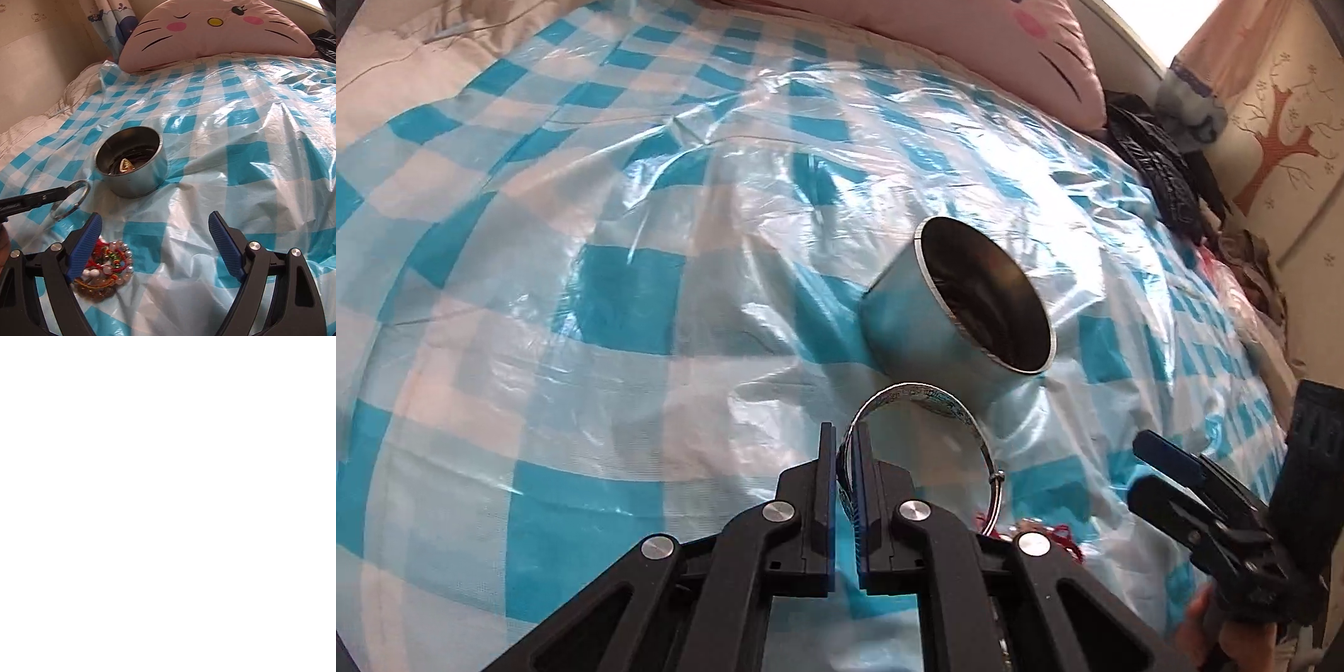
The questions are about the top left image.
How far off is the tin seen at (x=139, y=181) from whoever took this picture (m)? 0.186 m
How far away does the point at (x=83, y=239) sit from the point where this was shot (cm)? 7.7 cm
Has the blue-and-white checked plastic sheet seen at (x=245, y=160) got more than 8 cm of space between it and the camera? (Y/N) Y
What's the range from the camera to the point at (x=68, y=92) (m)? 0.670 m
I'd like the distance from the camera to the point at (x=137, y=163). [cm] 24.4 cm
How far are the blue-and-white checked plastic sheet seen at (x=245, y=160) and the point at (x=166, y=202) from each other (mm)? 105 mm
